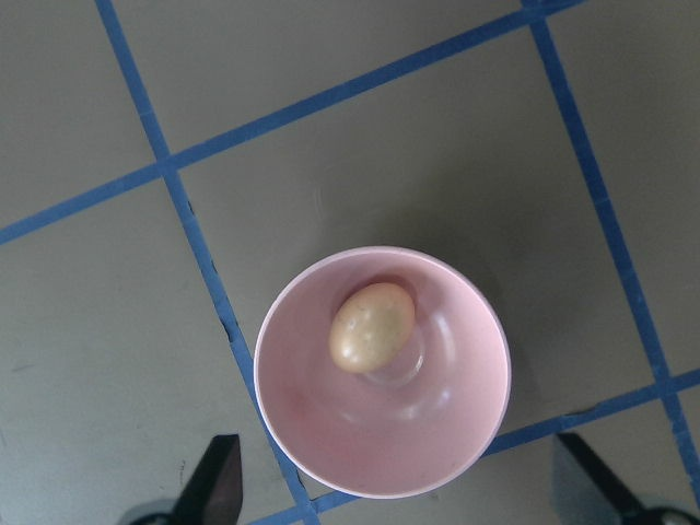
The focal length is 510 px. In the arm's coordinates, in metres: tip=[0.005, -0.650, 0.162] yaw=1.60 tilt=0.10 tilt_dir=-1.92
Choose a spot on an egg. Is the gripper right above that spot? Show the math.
Egg: at (372, 326)
Going straight down, the gripper lands at: (395, 349)
Offset right in the picture ~ -0.013 m
Offset up in the picture ~ 0.014 m
Picture right, in the arm's axes = (cos(yaw), sin(yaw)) = (cos(1.60), sin(1.60)) = (-0.029, 1.000)
Picture up, in the arm's axes = (-sin(yaw), cos(yaw)) = (-1.000, -0.029)
Move = offset right * picture right + offset up * picture up = -0.013 * (-0.029, 1.000) + 0.014 * (-1.000, -0.029) = (-0.014, -0.013) m
Target = tip + move = (0.005, -0.650) + (-0.014, -0.013) = (-0.009, -0.663) m
Distance to move = sqrt((-0.014)**2 + (-0.013)**2) = 0.019 m
Lined up (within 0.02 m)? 0.019 < 0.02, so yes
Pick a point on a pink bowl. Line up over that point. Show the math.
Pink bowl: at (427, 448)
Going straight down, the gripper lands at: (395, 349)
Offset right in the picture ~ 0.017 m
Offset up in the picture ~ -0.056 m
Picture right, in the arm's axes = (cos(yaw), sin(yaw)) = (cos(1.60), sin(1.60)) = (-0.029, 1.000)
Picture up, in the arm's axes = (-sin(yaw), cos(yaw)) = (-1.000, -0.029)
Move = offset right * picture right + offset up * picture up = 0.017 * (-0.029, 1.000) + (-0.056) * (-1.000, -0.029) = (0.056, 0.019) m
Target = tip + move = (0.005, -0.650) + (0.056, 0.019) = (0.061, -0.631) m
Distance to move = sqrt(0.056**2 + 0.019**2) = 0.059 m
Lined up already (within 0.02 m)? 0.059 >= 0.02, so no
